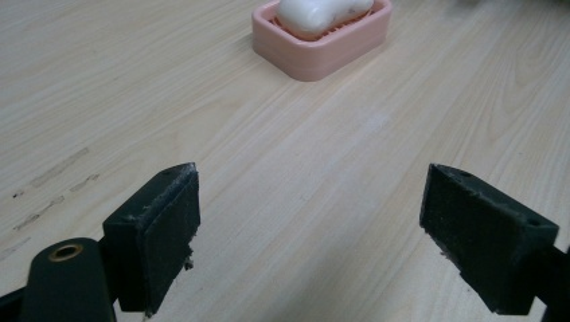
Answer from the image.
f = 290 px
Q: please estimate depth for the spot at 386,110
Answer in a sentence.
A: The depth at the spot at 386,110 is 24.0cm.
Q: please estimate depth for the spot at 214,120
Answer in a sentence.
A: The depth at the spot at 214,120 is 23.0cm.
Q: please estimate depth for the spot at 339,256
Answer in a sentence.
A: The depth at the spot at 339,256 is 17.0cm.
